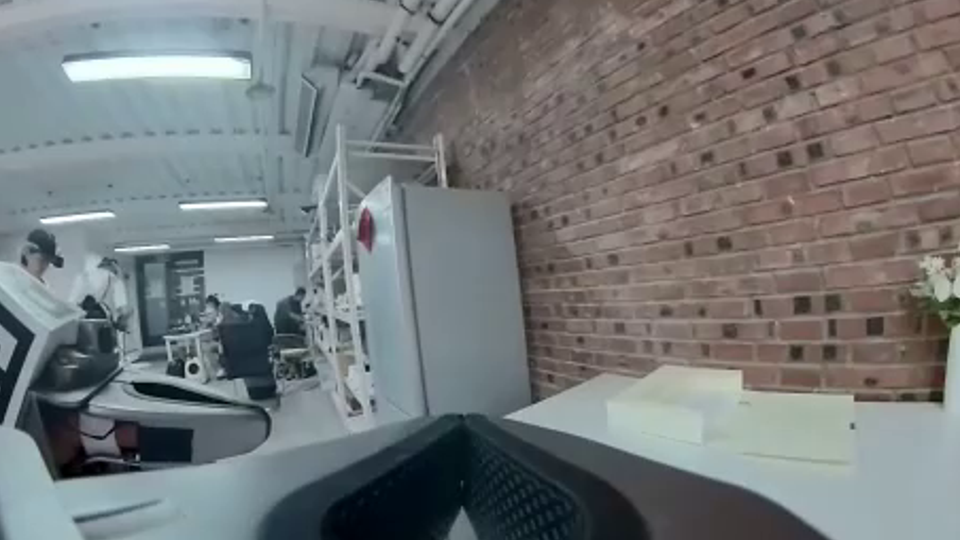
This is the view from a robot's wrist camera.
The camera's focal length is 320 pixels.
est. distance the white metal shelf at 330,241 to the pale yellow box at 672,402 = 2.34 m
